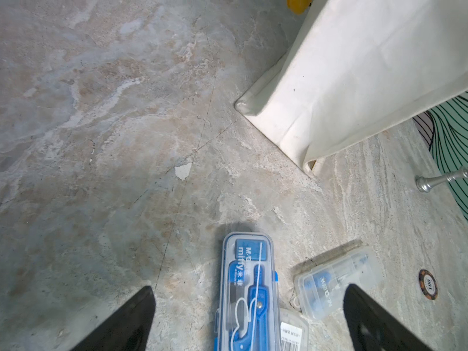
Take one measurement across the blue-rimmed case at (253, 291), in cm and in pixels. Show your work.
Actual size ≈ 5.2 cm
Edges: (220, 291), (277, 291)
Apparent size = 277 - 220 = 57 px
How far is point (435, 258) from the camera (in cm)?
34.3
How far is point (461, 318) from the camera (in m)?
0.32
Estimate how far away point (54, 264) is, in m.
0.15
